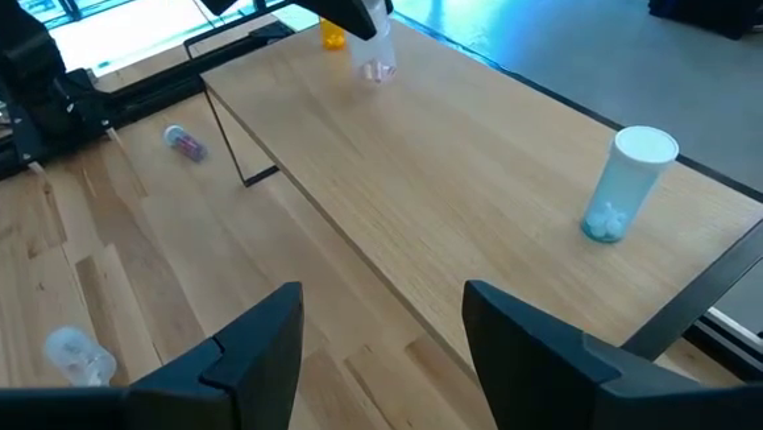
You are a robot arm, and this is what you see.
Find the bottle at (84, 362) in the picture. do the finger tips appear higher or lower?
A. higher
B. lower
A. higher
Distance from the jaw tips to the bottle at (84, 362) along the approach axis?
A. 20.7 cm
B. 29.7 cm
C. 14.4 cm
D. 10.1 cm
A. 20.7 cm
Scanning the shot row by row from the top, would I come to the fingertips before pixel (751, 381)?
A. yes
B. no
A. yes
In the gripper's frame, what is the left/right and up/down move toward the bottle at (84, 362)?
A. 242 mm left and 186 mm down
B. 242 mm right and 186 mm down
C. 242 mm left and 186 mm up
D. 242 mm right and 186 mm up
A. 242 mm left and 186 mm down
